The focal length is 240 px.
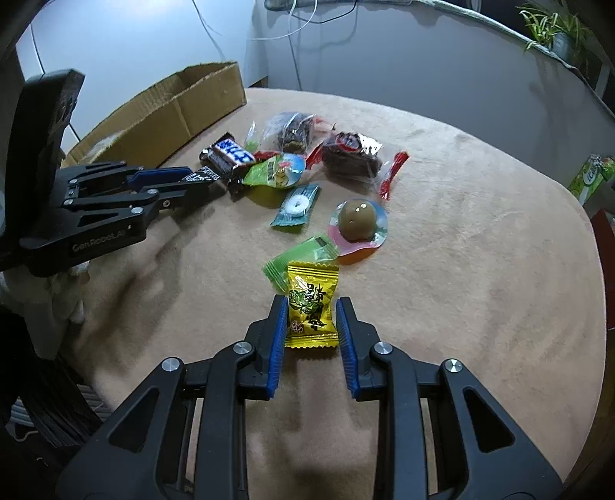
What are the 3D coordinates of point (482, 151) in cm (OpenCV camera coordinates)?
(20.4, -10.8, 20.7)

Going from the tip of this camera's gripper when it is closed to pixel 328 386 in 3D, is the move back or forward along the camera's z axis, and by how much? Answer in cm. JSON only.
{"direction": "back", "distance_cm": 1.8}

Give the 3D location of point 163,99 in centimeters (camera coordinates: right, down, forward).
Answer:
(-24.7, -24.3, 28.9)

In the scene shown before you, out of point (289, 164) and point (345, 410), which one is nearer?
point (345, 410)

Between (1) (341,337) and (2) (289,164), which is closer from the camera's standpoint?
(1) (341,337)

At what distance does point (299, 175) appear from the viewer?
0.557ft

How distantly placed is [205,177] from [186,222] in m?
0.040

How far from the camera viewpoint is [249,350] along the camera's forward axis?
0.076 m

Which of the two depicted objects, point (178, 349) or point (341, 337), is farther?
point (178, 349)

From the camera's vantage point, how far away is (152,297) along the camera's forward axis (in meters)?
0.142

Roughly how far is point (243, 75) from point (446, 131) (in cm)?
63.5

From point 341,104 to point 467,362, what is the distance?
0.971ft

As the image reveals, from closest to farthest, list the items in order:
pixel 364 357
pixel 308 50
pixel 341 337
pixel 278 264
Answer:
pixel 364 357 → pixel 341 337 → pixel 278 264 → pixel 308 50

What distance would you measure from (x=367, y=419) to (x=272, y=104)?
33.2cm

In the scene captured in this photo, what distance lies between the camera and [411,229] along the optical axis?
160 millimetres

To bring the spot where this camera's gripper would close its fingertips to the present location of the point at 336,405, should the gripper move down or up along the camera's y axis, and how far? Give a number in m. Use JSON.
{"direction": "down", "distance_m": 0.050}

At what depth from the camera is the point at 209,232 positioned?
0.169 metres

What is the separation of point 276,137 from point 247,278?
0.128 metres

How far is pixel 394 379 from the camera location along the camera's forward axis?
2.38 inches

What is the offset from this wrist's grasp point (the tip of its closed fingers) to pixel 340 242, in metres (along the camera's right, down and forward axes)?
(0.020, -0.037, 0.028)

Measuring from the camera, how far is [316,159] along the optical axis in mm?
186

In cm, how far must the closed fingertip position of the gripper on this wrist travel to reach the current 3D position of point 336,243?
4.9

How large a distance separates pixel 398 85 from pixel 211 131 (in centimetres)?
54.5

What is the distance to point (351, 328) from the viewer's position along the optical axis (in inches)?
3.58

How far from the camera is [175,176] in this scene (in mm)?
171

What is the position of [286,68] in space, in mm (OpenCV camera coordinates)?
(-74, -569, 619)

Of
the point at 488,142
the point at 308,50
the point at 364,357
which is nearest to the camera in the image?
the point at 364,357
